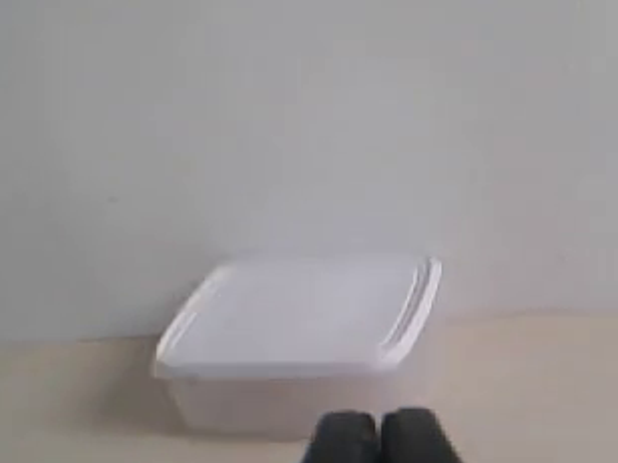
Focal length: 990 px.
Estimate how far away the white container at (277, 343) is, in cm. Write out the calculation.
Actual size ≈ 18.7 cm
Opposite edges: (159, 347), (424, 347)
Apparent size = 424 - 159 = 265 px
Distance = focal length · actual size / apparent size = 990 · 18.7 / 265 = 69.9 cm
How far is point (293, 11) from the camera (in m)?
0.650
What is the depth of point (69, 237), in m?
0.789
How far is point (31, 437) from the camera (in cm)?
73.6
